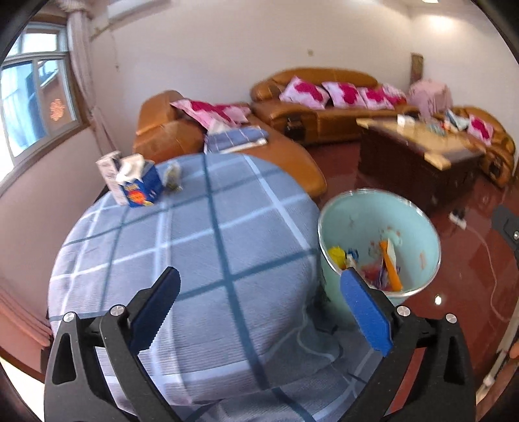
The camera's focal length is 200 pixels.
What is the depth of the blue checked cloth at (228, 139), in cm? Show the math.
True span ≈ 36.3 cm
Edge pixels: (206, 145), (265, 131)
Span in the image = √((265 − 206)² + (145 − 131)²) = 61 px
Distance from the camera = focal length × true span ÷ span in the image = 200 × 36.3 ÷ 61 = 119.0 cm
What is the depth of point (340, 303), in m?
0.281
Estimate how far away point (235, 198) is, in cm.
36.3
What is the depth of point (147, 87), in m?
1.833
